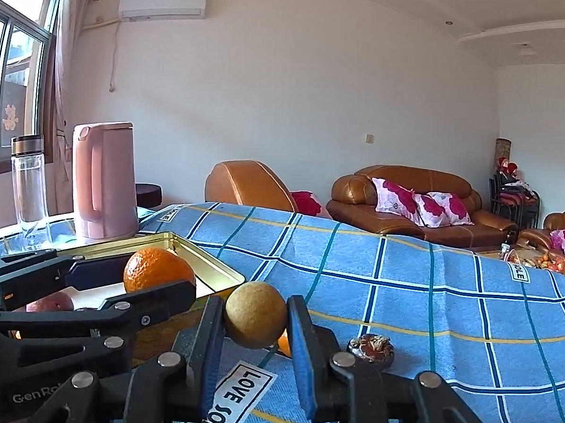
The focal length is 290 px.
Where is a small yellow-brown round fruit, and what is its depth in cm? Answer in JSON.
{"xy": [255, 316], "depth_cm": 10.5}
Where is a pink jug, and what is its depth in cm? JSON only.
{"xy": [103, 148], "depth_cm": 44.6}
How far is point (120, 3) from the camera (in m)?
1.775
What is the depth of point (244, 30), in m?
2.197
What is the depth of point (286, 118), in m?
2.526
